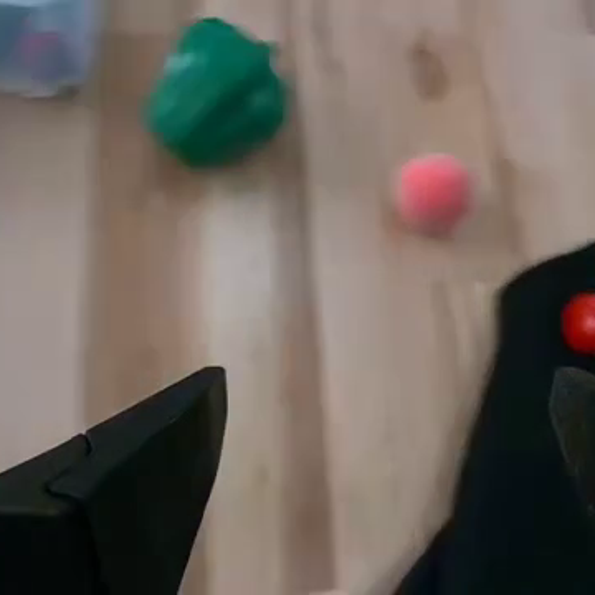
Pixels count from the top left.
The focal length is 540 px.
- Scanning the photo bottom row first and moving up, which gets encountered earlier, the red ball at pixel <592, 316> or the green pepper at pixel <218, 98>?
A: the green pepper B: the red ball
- B
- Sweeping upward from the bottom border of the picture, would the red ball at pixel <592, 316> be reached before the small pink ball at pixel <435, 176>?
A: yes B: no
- A
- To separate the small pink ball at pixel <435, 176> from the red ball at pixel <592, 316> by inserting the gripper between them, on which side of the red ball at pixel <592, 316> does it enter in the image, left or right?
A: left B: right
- A
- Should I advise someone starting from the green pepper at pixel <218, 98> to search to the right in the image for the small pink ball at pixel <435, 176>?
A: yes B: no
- A
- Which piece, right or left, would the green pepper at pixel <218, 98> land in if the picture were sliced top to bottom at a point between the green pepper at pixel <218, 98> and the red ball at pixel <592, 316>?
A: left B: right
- A
